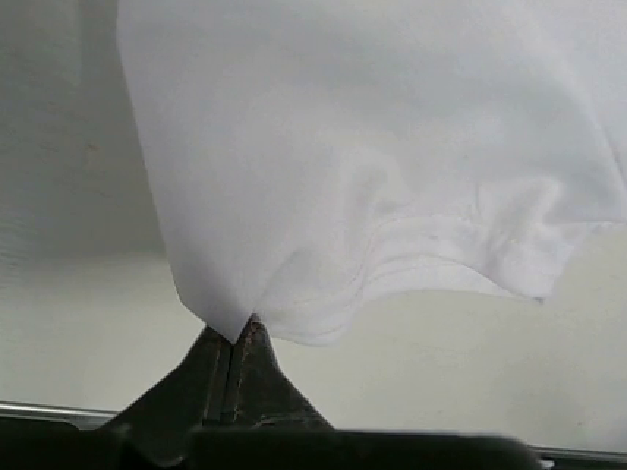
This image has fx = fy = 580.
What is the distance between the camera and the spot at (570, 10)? 14.0 centimetres
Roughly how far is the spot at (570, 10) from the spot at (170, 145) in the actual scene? 9.7 centimetres
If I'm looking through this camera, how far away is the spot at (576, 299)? 26.2 centimetres
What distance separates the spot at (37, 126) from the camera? 12.4 centimetres
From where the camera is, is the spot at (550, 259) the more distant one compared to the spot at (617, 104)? yes
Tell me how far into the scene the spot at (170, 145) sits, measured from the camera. 13.7 centimetres
